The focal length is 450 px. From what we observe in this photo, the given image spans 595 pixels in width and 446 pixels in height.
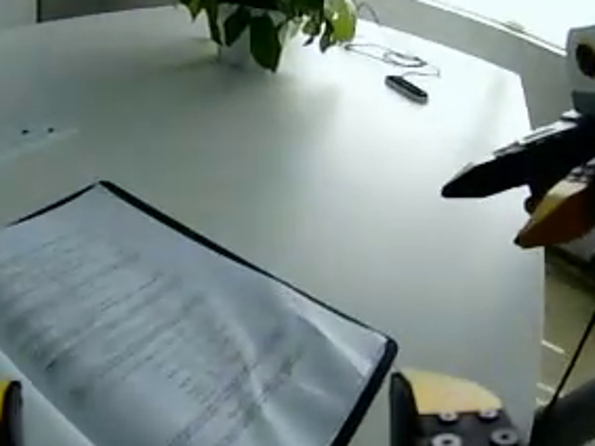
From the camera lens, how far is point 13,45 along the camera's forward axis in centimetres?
74.2

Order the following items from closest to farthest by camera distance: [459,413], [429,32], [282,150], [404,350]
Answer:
[459,413]
[404,350]
[282,150]
[429,32]

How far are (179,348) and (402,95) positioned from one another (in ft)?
2.498

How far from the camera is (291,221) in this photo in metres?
0.433

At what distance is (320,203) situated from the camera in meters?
0.472

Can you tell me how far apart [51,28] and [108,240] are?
84.9 centimetres

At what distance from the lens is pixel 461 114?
2.862 ft

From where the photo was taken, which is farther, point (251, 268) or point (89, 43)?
point (89, 43)

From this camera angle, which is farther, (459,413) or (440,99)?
(440,99)

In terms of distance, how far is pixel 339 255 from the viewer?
0.406m

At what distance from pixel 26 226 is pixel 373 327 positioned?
296 millimetres

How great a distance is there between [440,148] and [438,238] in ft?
0.872

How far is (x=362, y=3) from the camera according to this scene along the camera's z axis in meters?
2.138

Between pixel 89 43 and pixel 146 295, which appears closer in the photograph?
pixel 146 295

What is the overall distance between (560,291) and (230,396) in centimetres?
214.2

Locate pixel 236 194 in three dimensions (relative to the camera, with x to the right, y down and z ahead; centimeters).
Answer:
(-6.2, -2.9, 45.2)

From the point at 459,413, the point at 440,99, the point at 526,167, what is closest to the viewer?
the point at 459,413

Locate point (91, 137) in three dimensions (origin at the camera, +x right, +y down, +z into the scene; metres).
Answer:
(-0.246, -0.101, 0.485)

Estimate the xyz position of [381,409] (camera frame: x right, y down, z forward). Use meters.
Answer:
(0.061, 0.125, 0.280)

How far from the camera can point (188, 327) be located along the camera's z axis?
11.36 inches

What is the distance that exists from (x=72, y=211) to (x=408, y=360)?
310 mm

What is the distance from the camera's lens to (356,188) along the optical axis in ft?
1.692

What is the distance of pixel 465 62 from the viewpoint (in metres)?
1.474
